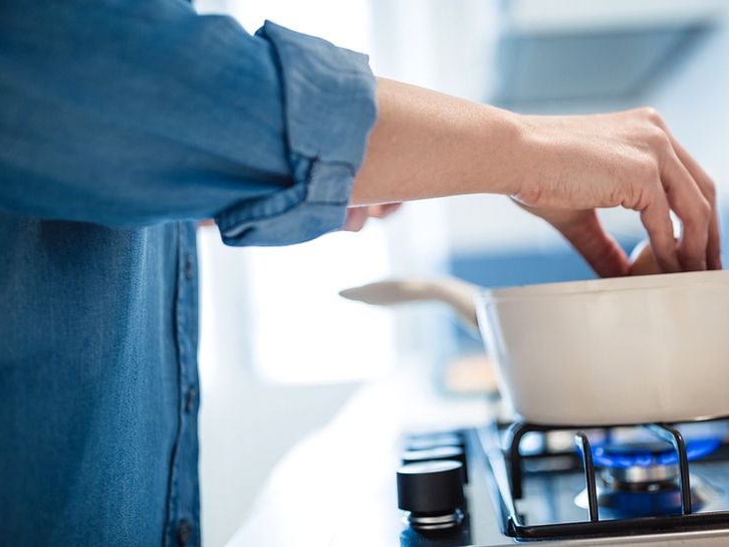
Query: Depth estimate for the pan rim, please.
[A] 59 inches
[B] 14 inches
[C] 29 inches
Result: C
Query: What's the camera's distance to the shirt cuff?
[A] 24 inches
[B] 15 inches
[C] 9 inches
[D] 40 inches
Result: A
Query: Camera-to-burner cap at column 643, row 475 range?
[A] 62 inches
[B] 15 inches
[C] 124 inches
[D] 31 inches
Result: D
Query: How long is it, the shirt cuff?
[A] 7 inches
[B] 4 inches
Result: B
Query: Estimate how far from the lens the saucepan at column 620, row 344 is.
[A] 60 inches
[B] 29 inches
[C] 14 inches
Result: B
